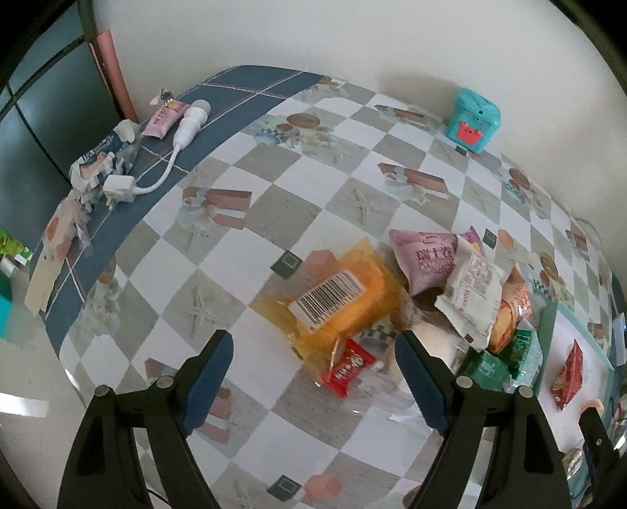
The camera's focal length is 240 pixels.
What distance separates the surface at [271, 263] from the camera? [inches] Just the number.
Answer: 8.6
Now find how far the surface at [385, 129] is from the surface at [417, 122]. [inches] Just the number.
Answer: 3.2
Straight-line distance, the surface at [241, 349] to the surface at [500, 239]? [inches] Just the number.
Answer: 12.6
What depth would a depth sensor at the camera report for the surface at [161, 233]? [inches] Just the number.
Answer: 9.1
